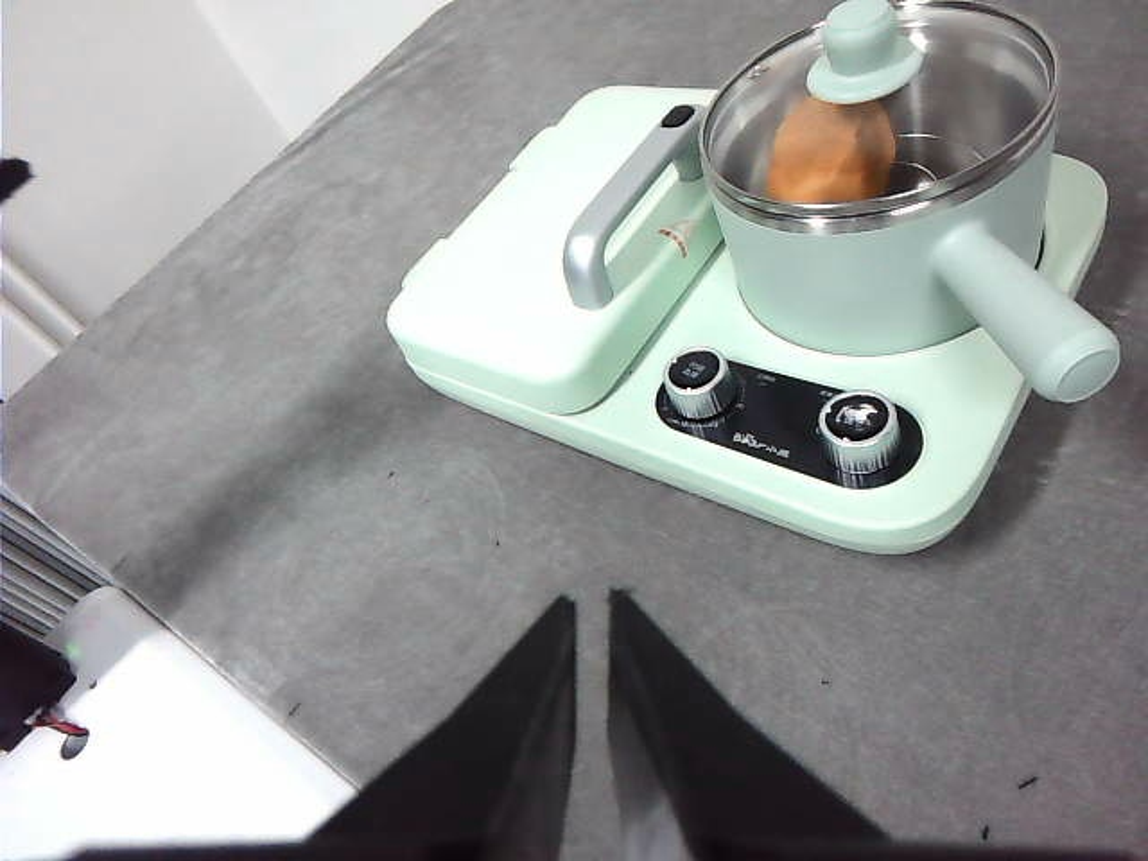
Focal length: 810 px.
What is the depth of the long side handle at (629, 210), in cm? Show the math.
Physical size ≈ 12.7 cm
Endpoints: (569, 294), (698, 115)
Size in the image = √((698 − 569)² + (294 − 115)²) = 221 px
Distance = focal length × physical size ÷ size in the image = 810 × 12.7 ÷ 221 = 46.5 cm
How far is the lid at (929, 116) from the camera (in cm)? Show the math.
Physical size ≈ 15.3 cm
Endpoints: (707, 116), (1052, 116)
Size in the image = 1052 − 707 = 345 px
Distance = focal length × physical size ÷ size in the image = 810 × 15.3 ÷ 345 = 35.9 cm
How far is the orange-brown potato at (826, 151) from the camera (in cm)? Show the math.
Physical size ≈ 5.6 cm
Endpoints: (774, 148), (894, 155)
Size in the image = √((894 − 774)² + (155 − 148)²) = 120 px
Distance = focal length × physical size ÷ size in the image = 810 × 5.6 ÷ 120 = 37.8 cm
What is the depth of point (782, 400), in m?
0.40
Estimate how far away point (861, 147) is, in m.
0.38
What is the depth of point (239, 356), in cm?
69.3
